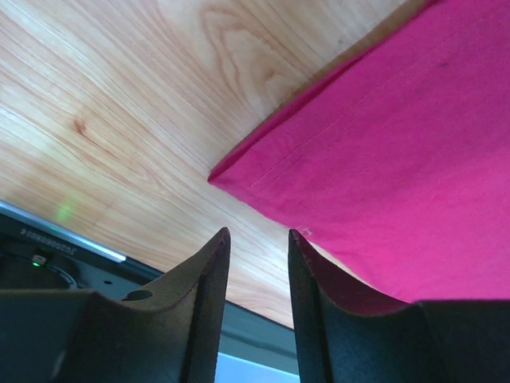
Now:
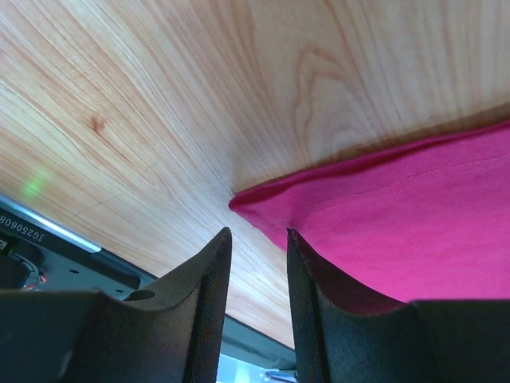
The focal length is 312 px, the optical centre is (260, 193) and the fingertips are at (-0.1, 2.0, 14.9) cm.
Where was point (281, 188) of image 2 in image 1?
[243, 151]
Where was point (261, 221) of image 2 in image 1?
[240, 190]
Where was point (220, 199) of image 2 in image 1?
[199, 177]
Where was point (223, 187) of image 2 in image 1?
[197, 163]
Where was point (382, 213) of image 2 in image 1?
[348, 157]
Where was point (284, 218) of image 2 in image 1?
[257, 180]
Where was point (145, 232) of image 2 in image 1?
[154, 230]
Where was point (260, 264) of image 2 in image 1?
[268, 246]
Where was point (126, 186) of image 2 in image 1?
[121, 183]
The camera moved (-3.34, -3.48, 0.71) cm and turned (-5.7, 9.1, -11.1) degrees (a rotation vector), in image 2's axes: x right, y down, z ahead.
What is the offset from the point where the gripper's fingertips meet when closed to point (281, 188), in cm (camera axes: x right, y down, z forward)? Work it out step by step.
Match in image 1: (243, 151)
Lens distortion: small
With the camera's turn undone = (243, 151) rotated by (5.7, -9.1, 11.1) degrees = (204, 110)
Parallax in y = 110 - 188 = -78 px
Pixels from centre = 110 - 193 = -83 px
Depth = (focal length * move down - pixels from centre * move ahead) / parallax = (312 * (-3.48) - (-83) * 0.71) / (-78) = (-1085.76 - (-58.93)) / (-78) = -1026.83 / (-78) = 13.2 cm
Right of the camera = (x - centre x) * depth / focal length = (281 - 260) * 13.2 / 312 = 0.9 cm
Down from the camera = (y - centre y) * depth / focal length = (188 - 193) * 13.2 / 312 = -0.2 cm
From the fingertips = (right, down, depth) - fingertips = (0.9, -0.2, 13.2) - (-0.1, 2.0, 14.9) = (1.0, -2.2, -1.7) cm
Between the fingers? no
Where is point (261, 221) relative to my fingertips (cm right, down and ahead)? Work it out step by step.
Match in image 1: (240, 190)
Lens distortion: small
With the camera's turn undone = (240, 190) rotated by (5.7, -9.1, 11.1) degrees = (193, 150)
Parallax in y = 150 - 221 = -71 px
Pixels from centre = 150 - 193 = -43 px
Depth = (focal length * move down - pixels from centre * move ahead) / parallax = (312 * (-3.48) - (-43) * 0.71) / (-71) = (-1085.76 - (-30.53)) / (-71) = -1055.23 / (-71) = 14.9 cm
Right of the camera = (x - centre x) * depth / focal length = (261 - 260) * 14.9 / 312 = 0.0 cm
Down from the camera = (y - centre y) * depth / focal length = (221 - 193) * 14.9 / 312 = 1.3 cm
From the fingertips = (right, down, depth) - fingertips = (0.0, 1.3, 14.9) - (-0.1, 2.0, 14.9) = (0.1, -0.7, 0.0) cm
Between the fingers? maybe
